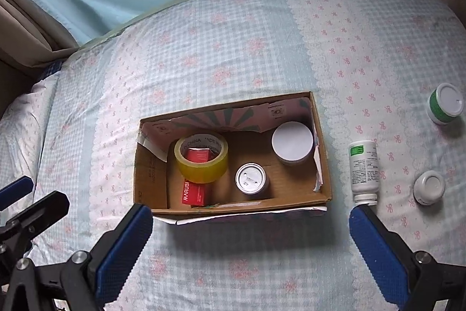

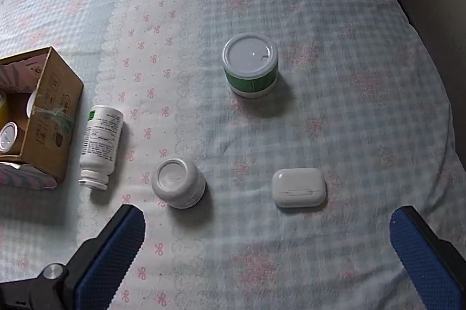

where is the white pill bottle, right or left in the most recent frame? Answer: Left.
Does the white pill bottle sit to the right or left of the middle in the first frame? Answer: Right.
